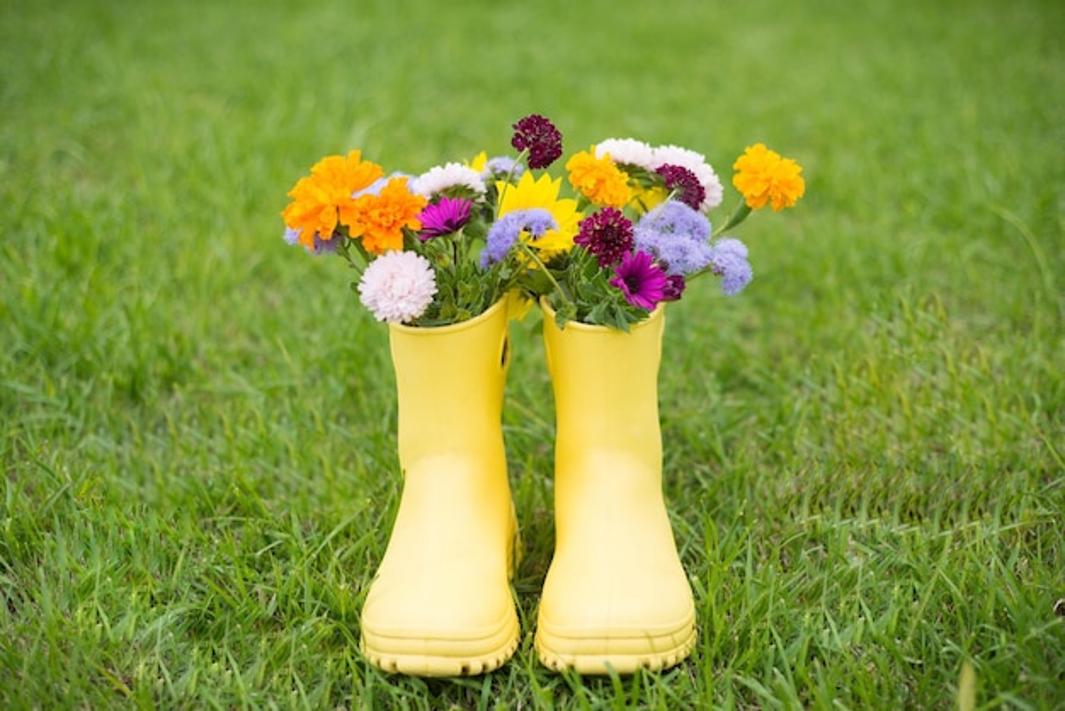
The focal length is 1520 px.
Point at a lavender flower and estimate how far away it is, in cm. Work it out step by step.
Position in the image: (676, 237)
Edges: (643, 216), (708, 261)
Apparent size = sqrt((708 - 643)^2 + (261 - 216)^2) = 79 px
Physical size ≈ 5.2 cm
Depth = focal length * physical size / apparent size = 1520 * 5.2 / 79 = 100.1 cm
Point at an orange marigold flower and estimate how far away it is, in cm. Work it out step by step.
Position in the image: (327, 194)
Edges: (295, 228), (361, 155)
Apparent size = sqrt((361 - 295)^2 + (228 - 155)^2) = 98 px
Physical size ≈ 6.2 cm
Depth = focal length * physical size / apparent size = 1520 * 6.2 / 98 = 96.2 cm
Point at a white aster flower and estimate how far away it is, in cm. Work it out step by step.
Position in the image: (397, 286)
Edges: (363, 303), (432, 271)
Apparent size = sqrt((432 - 363)^2 + (303 - 271)^2) = 76 px
Physical size ≈ 4.8 cm
Depth = focal length * physical size / apparent size = 1520 * 4.8 / 76 = 96.0 cm
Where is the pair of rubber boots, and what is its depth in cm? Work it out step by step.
Position in the image: (478, 521)
Edges: (540, 657), (546, 317)
Apparent size = sqrt((546 - 540)^2 + (657 - 317)^2) = 340 px
Physical size ≈ 22.4 cm
Depth = focal length * physical size / apparent size = 1520 * 22.4 / 340 = 100.1 cm
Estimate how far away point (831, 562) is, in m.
1.065
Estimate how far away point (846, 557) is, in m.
1.072
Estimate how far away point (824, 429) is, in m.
1.236
